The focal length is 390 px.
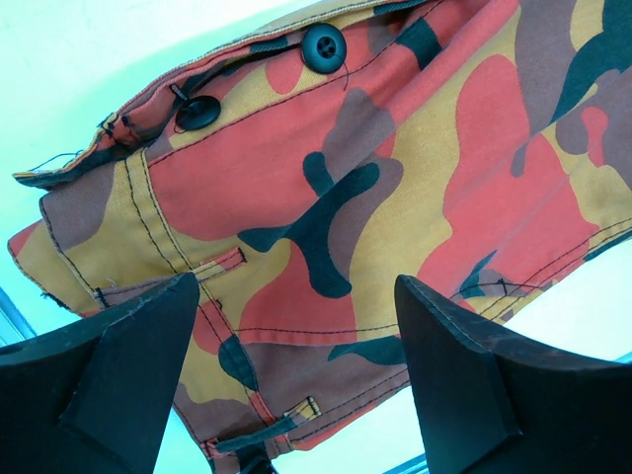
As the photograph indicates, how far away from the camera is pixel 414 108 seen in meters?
0.143

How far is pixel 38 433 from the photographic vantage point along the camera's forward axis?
0.218 ft

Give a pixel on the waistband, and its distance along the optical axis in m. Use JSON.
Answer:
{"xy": [297, 198], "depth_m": 0.152}

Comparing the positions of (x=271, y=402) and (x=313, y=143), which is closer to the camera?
(x=313, y=143)

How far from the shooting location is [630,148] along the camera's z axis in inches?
8.74

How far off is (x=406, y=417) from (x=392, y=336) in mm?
105

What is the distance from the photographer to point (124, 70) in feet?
0.600

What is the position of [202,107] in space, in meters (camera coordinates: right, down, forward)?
(-0.042, -0.053, 0.152)

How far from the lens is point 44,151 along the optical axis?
18.7cm

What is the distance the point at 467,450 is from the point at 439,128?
122 millimetres

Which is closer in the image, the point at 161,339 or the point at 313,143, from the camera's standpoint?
the point at 161,339

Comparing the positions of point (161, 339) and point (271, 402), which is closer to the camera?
point (161, 339)

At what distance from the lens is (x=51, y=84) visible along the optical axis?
18.0cm

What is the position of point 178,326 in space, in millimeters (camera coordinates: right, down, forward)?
(-44, 29, 132)

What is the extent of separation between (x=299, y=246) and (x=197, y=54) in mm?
105

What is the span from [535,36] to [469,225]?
0.271 ft

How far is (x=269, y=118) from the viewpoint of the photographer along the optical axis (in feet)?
0.484

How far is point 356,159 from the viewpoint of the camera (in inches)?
5.76
